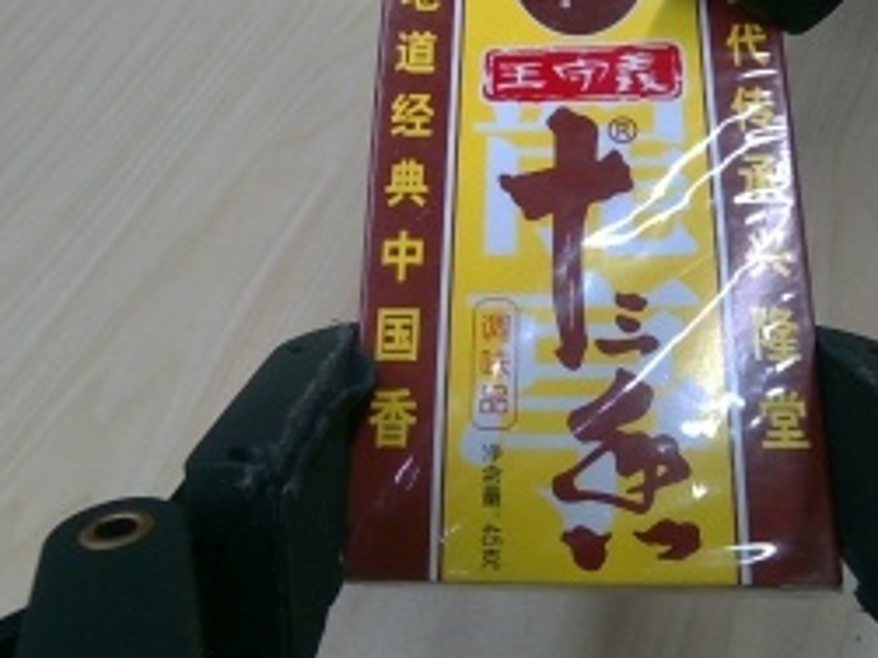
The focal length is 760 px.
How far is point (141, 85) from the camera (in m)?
0.285
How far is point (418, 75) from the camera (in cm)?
9.7
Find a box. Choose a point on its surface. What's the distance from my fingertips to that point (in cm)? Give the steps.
Where the fingertips would meet: pixel (579, 383), depth ≈ 11.4 cm
Box: pixel (589, 446), depth ≈ 8.4 cm
Forward = object depth - fingertip depth = 8.4 - 11.4 = -3.0 cm
Right of the fingertips ≈ -0.1 cm
Down from the fingertips ≈ 0.5 cm
Total distance = √(forward² + right² + down²) = √((-3.0)² + (-0.1)² + 0.5²) = 3.0 cm
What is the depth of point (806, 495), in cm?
8.2
